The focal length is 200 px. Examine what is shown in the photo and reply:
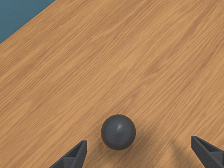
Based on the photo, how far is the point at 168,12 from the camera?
0.297 m

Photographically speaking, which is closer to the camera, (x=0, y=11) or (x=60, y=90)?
(x=60, y=90)

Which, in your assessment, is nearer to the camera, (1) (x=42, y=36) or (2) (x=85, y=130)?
(2) (x=85, y=130)

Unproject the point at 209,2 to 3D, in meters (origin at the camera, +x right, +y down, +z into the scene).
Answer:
(0.150, -0.126, 0.298)

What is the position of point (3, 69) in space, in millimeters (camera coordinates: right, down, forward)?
(-152, -20, 285)

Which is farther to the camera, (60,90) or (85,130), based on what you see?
(60,90)

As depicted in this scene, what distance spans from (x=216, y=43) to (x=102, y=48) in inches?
6.40

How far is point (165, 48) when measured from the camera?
10.90 inches

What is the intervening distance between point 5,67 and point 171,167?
0.838 ft

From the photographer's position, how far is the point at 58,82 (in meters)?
0.272

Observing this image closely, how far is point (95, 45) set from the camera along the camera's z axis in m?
0.287

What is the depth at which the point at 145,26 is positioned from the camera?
0.291 metres

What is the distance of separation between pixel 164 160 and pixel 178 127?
0.042 metres

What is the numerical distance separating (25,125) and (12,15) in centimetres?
31.2

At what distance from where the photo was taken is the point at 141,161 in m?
0.229

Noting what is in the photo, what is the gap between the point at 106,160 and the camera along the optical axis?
23.3 centimetres

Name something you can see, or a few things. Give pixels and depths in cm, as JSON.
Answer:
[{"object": "ball", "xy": [118, 132], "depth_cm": 20.4}]

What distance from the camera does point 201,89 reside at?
252 mm
